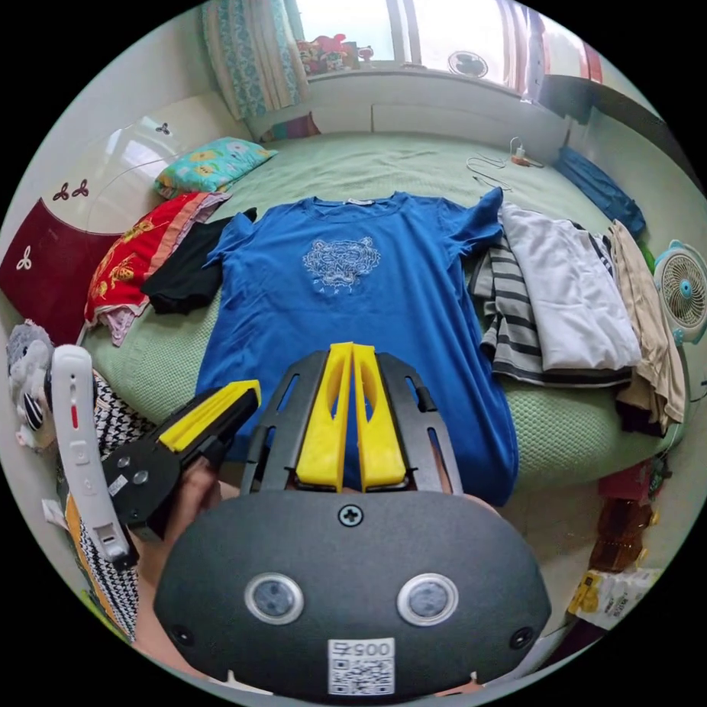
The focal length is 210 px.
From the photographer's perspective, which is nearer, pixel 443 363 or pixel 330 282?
pixel 443 363

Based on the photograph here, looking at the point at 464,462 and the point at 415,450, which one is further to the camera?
the point at 464,462

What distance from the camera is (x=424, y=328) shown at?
249 mm

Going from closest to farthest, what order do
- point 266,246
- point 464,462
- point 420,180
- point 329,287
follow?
point 464,462, point 329,287, point 266,246, point 420,180

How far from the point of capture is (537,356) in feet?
0.664

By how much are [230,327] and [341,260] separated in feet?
0.648

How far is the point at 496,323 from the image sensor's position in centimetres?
22.2

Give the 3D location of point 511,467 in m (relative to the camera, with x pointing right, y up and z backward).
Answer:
(0.173, -0.126, -0.176)

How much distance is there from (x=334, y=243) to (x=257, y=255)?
13.7 centimetres

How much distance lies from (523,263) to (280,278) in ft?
1.180

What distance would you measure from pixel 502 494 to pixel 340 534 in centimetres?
26.2

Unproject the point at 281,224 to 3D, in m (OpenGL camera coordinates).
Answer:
(-0.147, 0.261, -0.374)

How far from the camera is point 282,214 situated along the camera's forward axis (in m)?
0.389

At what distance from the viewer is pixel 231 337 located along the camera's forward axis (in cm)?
28.7

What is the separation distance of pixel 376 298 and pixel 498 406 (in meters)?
0.200

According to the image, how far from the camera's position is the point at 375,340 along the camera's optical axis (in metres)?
0.254

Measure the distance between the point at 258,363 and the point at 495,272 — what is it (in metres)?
0.342

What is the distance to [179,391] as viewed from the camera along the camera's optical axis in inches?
10.62

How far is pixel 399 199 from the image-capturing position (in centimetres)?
36.3

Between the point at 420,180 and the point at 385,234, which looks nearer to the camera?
the point at 385,234

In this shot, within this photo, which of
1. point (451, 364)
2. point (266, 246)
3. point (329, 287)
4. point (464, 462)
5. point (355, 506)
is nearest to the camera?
point (355, 506)

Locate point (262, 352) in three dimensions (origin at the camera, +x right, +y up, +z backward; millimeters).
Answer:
(-122, 2, -272)

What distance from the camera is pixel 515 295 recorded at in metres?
0.217
